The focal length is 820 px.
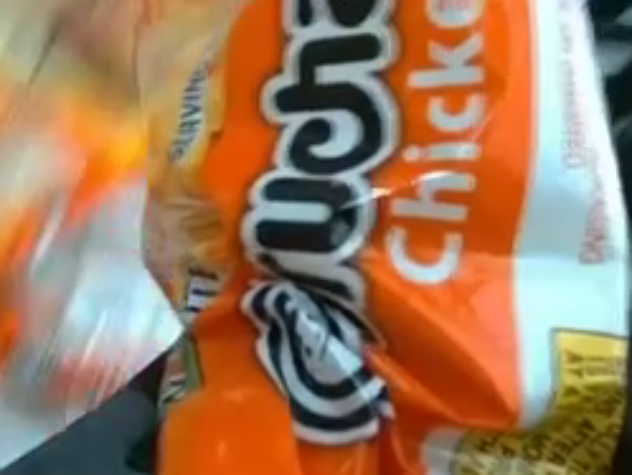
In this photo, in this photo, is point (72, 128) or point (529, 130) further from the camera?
point (72, 128)

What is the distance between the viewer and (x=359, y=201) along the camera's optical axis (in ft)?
0.22

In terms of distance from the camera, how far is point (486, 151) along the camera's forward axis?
6.7cm

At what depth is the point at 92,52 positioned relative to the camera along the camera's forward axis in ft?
1.15

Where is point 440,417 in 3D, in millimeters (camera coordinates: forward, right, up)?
(63, 9, -13)

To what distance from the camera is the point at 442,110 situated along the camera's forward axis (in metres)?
0.07

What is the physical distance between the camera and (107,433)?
2.61 inches

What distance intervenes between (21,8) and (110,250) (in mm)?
162

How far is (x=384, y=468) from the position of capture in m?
0.06

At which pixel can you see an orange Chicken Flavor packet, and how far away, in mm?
(364, 184), 67 mm

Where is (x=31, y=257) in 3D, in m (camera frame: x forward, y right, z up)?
(0.242, -0.084, -0.006)

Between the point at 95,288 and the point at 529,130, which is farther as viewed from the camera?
the point at 95,288

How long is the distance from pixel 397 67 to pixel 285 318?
0.02 meters

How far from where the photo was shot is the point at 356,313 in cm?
6.5

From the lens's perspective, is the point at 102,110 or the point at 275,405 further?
the point at 102,110

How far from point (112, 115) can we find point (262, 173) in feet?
0.76

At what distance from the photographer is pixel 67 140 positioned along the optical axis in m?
0.26
